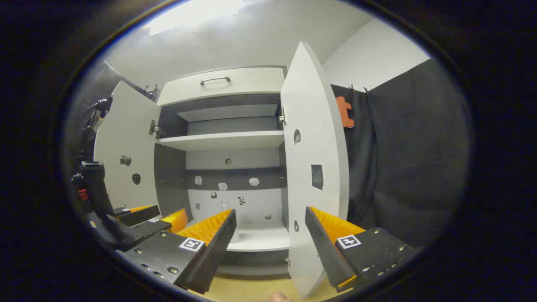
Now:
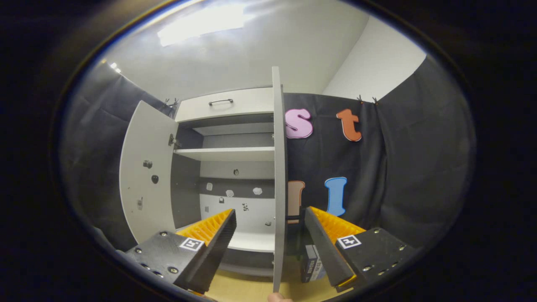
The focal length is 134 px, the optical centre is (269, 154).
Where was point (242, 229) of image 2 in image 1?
[240, 226]
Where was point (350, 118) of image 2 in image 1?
[343, 106]
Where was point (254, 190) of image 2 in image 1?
[250, 181]
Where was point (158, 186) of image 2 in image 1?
[140, 187]
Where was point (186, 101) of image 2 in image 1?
[171, 82]
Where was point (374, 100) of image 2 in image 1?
[365, 89]
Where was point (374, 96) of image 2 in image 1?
[365, 86]
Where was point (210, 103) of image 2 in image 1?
[202, 82]
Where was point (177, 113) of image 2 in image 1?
[159, 96]
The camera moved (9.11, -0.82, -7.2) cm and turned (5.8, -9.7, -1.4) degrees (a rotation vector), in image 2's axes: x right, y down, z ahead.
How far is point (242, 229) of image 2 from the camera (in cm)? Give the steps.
In image 1: (240, 226)
Lens distortion: too large to triangulate
Depth ≈ 64.2 cm
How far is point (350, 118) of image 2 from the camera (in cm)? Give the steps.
In image 1: (343, 106)
Lens distortion: too large to triangulate
Depth ≈ 80.0 cm
